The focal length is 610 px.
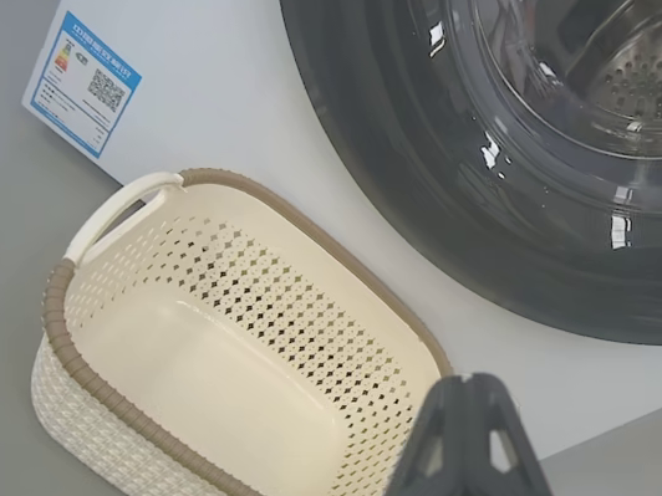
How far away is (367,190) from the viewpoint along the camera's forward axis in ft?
1.40

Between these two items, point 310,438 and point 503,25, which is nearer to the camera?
point 503,25

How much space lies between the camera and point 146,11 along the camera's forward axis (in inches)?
17.91

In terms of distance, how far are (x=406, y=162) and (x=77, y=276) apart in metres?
0.20

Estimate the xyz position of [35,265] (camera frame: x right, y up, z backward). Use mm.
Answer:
(-212, -15, -510)

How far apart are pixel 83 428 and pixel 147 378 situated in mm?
127

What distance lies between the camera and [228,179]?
1.575 ft

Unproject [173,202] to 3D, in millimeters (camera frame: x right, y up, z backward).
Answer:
(-106, 31, -466)

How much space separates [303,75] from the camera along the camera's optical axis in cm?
40.4

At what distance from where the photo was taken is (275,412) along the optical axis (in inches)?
21.71

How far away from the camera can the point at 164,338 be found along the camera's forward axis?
1.754 feet

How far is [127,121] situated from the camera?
1.704 feet

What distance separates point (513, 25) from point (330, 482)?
0.38 meters

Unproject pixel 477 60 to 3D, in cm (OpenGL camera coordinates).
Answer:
(9.7, 12.5, -40.5)

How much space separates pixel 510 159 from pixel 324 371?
0.27 m

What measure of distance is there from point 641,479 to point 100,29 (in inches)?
33.73

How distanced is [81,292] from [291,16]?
0.22m

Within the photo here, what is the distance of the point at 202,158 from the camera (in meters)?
0.51

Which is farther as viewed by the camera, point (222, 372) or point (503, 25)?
point (222, 372)

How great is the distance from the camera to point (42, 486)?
0.43 meters
